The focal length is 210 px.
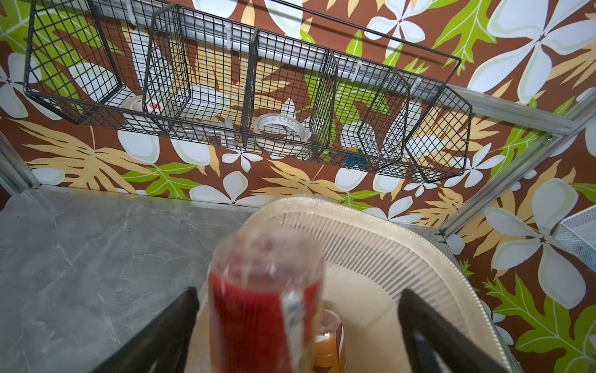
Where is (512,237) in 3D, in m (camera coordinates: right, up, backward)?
(0.583, -0.135, -0.562)

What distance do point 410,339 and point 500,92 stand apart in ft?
1.818

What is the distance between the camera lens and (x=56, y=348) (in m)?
0.321

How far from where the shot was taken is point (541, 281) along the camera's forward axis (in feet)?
1.632

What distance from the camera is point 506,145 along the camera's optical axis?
521 mm

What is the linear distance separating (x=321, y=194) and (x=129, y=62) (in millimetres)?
483

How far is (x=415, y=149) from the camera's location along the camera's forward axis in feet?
1.681

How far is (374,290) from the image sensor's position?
0.293 meters

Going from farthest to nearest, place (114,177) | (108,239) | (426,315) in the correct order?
(114,177) > (108,239) > (426,315)

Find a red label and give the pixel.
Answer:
(264, 310)

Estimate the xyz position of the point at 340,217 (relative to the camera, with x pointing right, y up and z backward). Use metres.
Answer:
(0.052, -0.037, -0.250)

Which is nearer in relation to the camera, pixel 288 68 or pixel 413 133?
pixel 288 68

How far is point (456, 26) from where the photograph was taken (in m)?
0.343

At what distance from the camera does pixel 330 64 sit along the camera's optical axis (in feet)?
1.115

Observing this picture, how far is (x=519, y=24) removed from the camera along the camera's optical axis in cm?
34.8

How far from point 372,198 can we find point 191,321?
59.8cm

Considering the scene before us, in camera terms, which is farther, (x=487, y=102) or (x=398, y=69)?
(x=487, y=102)

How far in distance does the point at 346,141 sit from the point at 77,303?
0.589 m
